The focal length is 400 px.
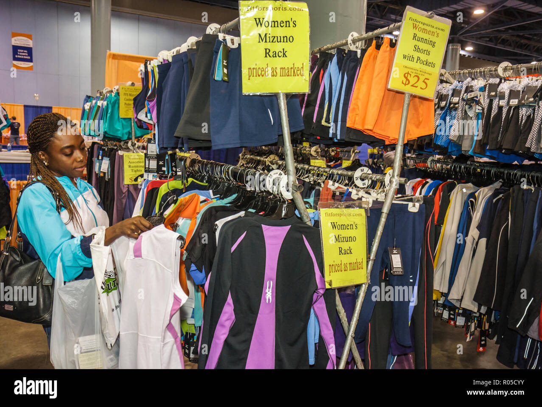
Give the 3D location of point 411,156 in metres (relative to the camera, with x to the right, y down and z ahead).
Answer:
(1.54, -0.51, 4.37)

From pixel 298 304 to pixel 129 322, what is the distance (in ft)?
2.63

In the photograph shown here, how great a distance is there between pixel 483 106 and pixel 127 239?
118 inches

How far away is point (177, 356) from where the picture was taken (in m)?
1.86

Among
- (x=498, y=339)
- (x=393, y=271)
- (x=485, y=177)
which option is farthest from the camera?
(x=485, y=177)

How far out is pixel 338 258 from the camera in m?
1.80

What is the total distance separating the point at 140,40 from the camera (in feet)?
37.6

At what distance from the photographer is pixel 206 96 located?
2000mm

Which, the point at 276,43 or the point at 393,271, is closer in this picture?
the point at 276,43

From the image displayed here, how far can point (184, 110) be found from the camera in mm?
2051

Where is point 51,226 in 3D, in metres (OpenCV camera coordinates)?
(-1.05, 0.11, 1.90)

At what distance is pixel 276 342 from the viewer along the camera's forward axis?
1830mm

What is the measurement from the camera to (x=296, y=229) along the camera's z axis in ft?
6.04

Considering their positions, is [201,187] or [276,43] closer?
[276,43]

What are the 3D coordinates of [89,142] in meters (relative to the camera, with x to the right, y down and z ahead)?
(-3.06, -1.02, 6.70)

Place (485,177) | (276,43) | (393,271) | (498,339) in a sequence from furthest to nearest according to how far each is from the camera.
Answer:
1. (485,177)
2. (498,339)
3. (393,271)
4. (276,43)

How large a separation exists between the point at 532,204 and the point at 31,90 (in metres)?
11.6

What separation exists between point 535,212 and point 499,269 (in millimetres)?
466

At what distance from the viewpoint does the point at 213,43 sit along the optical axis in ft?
6.63

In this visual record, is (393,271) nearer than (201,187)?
Yes

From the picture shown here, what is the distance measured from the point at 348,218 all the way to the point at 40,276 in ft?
5.07

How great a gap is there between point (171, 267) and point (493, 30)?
14730 mm

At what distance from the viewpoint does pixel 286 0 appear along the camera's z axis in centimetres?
196
